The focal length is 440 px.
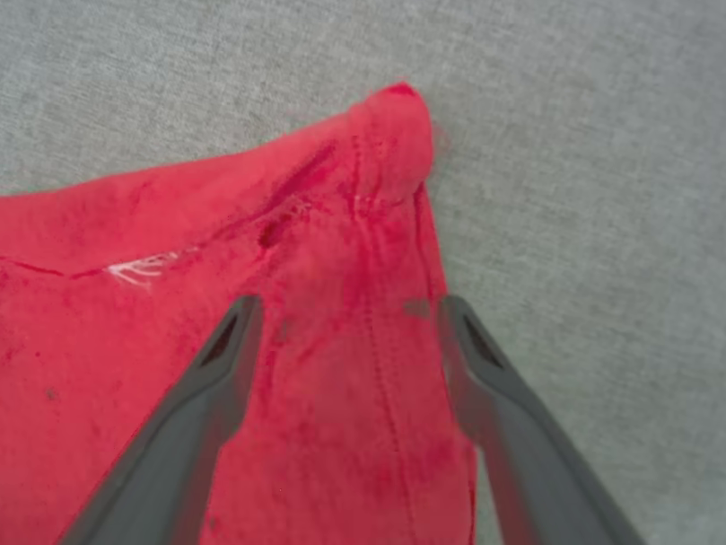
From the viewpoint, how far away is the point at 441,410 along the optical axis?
0.423 ft

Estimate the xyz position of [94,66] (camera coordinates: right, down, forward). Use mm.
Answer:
(-79, -61, 125)

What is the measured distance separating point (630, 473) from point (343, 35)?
15.9 cm

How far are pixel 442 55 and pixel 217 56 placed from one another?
0.215 ft

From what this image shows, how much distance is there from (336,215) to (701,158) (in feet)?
0.367

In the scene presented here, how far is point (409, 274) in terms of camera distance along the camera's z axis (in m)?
0.127

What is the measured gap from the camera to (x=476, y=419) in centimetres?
8.2

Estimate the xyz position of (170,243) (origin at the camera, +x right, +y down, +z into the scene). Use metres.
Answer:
(-0.053, -0.008, 0.119)

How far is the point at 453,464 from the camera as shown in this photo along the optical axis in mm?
129

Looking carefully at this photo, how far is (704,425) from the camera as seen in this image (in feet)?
0.451

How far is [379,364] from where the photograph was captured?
0.127 metres

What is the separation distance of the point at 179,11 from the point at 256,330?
0.099 metres

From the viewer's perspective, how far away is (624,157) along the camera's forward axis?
0.133 m

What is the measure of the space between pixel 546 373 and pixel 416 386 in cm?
4.0

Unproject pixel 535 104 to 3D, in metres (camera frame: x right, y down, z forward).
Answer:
(0.050, -0.049, 0.131)

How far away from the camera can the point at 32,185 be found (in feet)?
0.409

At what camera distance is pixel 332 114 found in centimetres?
12.8

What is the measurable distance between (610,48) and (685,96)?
27 millimetres
